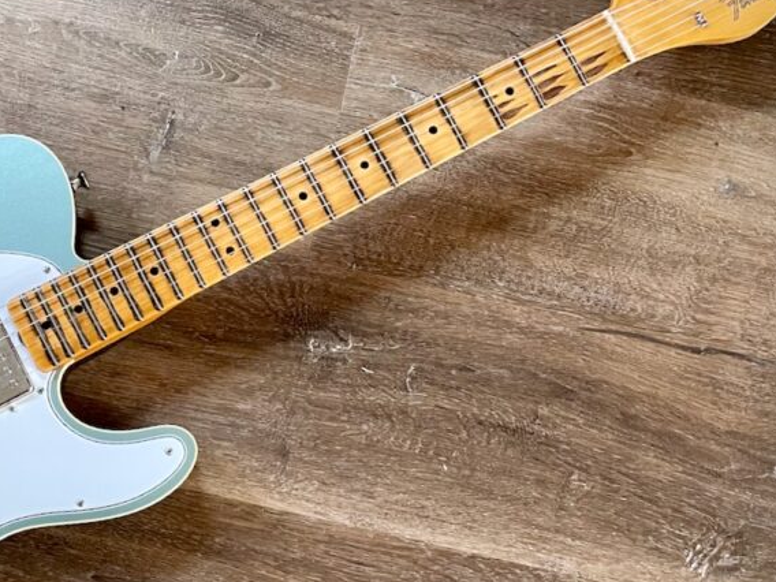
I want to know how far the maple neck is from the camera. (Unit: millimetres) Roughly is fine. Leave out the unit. 987
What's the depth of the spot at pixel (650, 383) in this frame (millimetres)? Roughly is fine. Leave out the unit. 1080
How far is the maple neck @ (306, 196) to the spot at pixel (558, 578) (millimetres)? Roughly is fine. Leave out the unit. 344
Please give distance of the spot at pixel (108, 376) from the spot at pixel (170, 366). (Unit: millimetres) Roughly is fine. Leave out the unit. 46
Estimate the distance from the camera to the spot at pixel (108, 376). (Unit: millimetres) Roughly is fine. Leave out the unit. 1072
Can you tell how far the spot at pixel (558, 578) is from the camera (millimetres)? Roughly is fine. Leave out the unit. 1075
